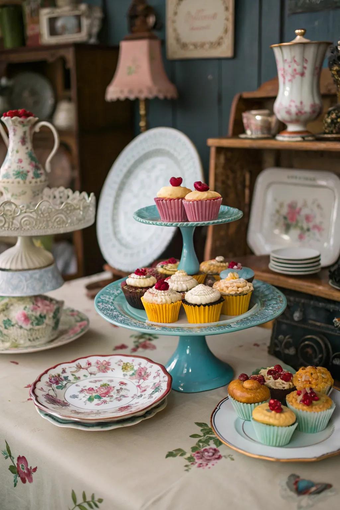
How wide does the hand have to open to take the cupcake at [274, 423]? Round it. Spell it out.
=> seven centimetres
Give your best guess for how wide the scalloped edge cake stand at [193, 345] is. Round it. Spell it out.
=> thirty-one centimetres
Give your best guess for how wide the turquoise cake stand at [193, 337] is. Round it. Spell it out.
=> thirty-two centimetres
